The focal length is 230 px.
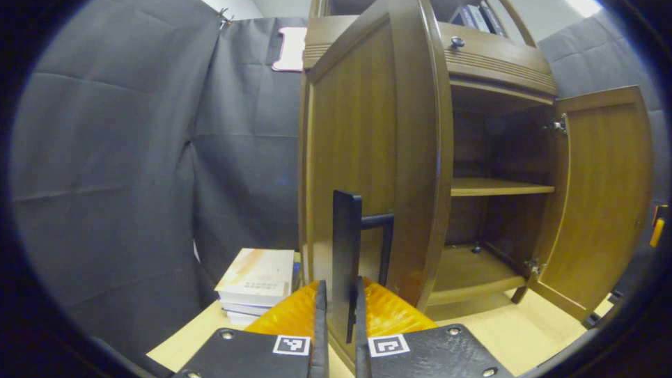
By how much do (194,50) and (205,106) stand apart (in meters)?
0.35

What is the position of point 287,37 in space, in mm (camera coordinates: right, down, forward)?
(-269, -931, 935)

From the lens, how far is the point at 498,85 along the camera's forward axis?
0.33 meters

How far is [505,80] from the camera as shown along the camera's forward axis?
0.31 m

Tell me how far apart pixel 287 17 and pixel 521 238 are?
65.75 inches

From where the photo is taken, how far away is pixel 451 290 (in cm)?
44.9

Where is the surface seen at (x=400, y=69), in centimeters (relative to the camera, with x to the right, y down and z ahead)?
(4.6, -9.5, 13.2)

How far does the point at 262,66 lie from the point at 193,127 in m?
0.47

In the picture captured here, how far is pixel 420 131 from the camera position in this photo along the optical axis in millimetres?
123

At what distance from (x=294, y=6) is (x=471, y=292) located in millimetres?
2781

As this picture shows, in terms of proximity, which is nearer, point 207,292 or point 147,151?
point 147,151

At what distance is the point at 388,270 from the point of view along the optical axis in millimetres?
151

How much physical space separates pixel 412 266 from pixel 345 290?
0.05m

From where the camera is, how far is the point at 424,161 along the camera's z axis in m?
0.12

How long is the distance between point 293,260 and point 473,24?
1062 mm

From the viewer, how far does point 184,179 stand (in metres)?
0.77

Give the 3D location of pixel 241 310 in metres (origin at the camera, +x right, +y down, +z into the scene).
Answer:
(-0.230, 0.348, 0.440)

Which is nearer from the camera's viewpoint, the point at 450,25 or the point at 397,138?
the point at 397,138

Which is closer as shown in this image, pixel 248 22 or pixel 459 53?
pixel 459 53

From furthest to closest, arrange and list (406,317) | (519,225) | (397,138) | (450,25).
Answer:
(519,225) → (450,25) → (397,138) → (406,317)

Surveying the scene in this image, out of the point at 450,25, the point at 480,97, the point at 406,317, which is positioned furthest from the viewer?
the point at 480,97

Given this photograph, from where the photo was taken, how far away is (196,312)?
0.72 meters

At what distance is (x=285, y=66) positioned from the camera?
0.93m
